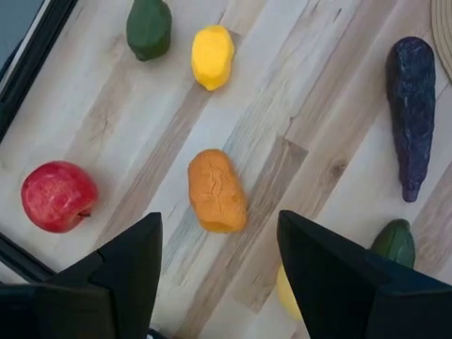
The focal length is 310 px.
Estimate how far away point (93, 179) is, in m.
0.393
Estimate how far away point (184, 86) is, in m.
0.379
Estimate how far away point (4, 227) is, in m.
0.413
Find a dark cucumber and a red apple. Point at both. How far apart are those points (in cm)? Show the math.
Dark cucumber: pixel (394, 241), depth ≈ 30.8 cm
Red apple: pixel (59, 191), depth ≈ 32.8 cm
Offset in the image plane ≈ 35.2 cm
Depth offset = 32.8 − 30.8 = 2.0 cm
Distance = √(offset in the image plane² + depth offset²) = √(35.2² + 2.0²) = 35.3 cm
